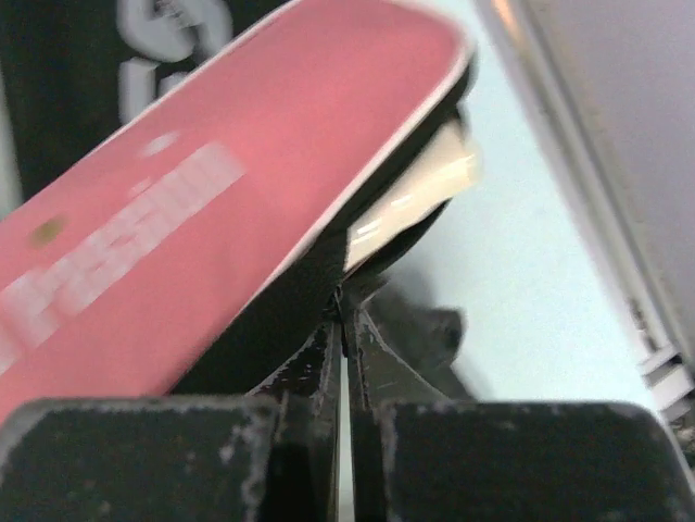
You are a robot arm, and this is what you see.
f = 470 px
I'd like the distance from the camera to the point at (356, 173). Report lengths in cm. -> 12.0
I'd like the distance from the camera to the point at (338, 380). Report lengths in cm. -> 8.9
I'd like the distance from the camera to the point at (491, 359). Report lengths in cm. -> 26.9
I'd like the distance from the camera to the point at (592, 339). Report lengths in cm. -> 28.5
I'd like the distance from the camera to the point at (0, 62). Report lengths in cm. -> 20.5
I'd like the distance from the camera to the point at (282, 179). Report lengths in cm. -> 12.0
